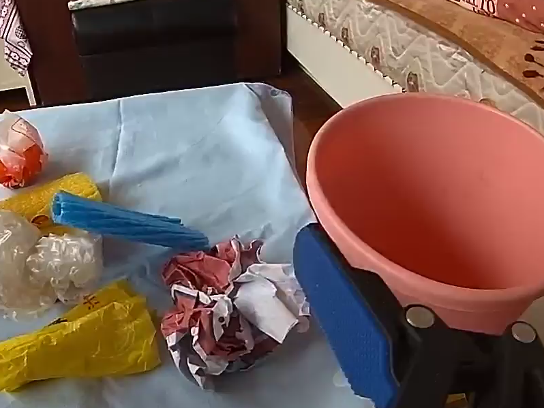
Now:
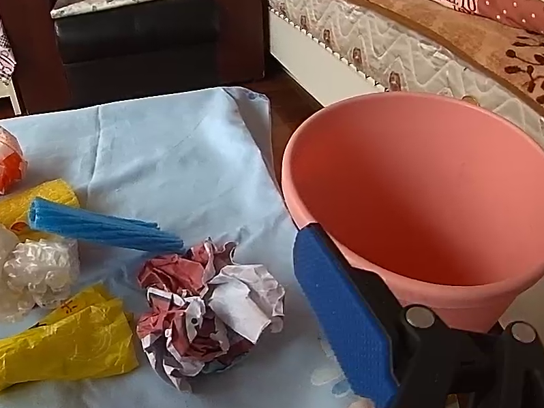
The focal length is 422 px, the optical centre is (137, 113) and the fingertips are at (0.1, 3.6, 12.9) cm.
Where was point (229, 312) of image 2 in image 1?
[255, 311]
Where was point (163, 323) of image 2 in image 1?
[190, 321]
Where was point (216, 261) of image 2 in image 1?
[243, 259]
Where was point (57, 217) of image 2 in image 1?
[82, 212]
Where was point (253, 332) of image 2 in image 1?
[279, 331]
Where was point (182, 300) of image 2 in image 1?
[208, 297]
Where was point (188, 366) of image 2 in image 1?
[213, 365]
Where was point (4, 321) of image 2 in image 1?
[25, 316]
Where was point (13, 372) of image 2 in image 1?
[34, 369]
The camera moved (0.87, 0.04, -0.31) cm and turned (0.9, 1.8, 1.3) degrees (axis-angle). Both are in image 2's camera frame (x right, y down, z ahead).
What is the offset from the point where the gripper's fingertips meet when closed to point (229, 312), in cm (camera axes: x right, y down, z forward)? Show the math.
In image 1: (255, 311)
Lens distortion: too large to triangulate
Depth ≈ 18.3 cm
Right of the camera ≈ 4.4 cm
Down from the camera ≈ 9.6 cm
From the fingertips = (right, down, depth) − fingertips = (4.4, 9.6, 18.3) − (0.1, 3.6, 12.9) = (4.3, 6.0, 5.4) cm
Would closing now pinch that exact spot? no
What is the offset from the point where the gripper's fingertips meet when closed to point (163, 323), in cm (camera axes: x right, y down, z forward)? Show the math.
In image 1: (190, 321)
Lens distortion: too large to triangulate
Depth ≈ 18.1 cm
Right of the camera ≈ 1.3 cm
Down from the camera ≈ 9.9 cm
From the fingertips = (right, down, depth) − fingertips = (1.3, 9.9, 18.1) − (0.1, 3.6, 12.9) = (1.2, 6.3, 5.2) cm
Would closing now pinch that exact spot? no
